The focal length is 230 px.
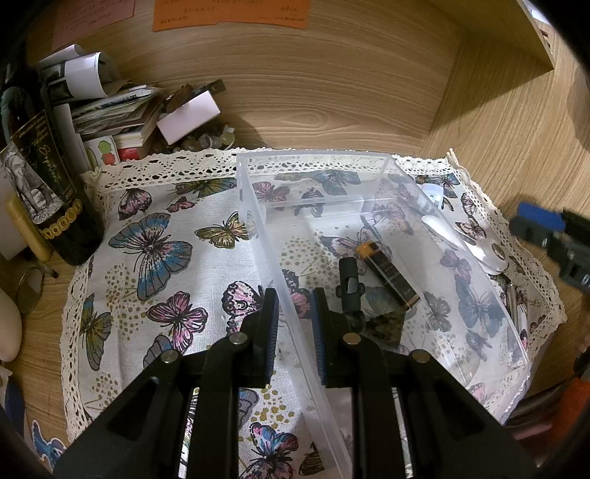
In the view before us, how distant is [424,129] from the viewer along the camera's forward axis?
1.294 ft

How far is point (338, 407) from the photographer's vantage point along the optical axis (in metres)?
0.126

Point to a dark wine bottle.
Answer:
[48,184]

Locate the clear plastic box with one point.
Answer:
(369, 162)

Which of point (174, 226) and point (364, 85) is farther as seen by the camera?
point (364, 85)

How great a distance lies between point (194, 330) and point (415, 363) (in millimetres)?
146

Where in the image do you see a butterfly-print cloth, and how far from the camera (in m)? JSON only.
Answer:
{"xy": [162, 258], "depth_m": 0.180}

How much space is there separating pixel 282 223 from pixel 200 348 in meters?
0.145

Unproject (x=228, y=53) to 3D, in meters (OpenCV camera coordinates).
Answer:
(-0.089, -0.248, 0.218)

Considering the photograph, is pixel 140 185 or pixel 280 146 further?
pixel 280 146

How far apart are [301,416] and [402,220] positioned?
0.694ft

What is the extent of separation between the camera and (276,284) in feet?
0.365

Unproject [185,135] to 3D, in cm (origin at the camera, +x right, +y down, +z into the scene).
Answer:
(-13.0, -12.3, 22.7)

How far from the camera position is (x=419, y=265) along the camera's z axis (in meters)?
0.217

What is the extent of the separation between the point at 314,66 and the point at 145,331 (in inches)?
14.99

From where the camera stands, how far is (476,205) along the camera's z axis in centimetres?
32.0

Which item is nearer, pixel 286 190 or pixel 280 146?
pixel 286 190

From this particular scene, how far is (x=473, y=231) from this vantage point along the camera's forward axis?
0.942ft

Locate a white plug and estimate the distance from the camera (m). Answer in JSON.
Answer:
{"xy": [433, 192], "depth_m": 0.281}

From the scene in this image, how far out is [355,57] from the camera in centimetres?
26.1

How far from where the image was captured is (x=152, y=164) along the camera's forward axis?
0.203 m
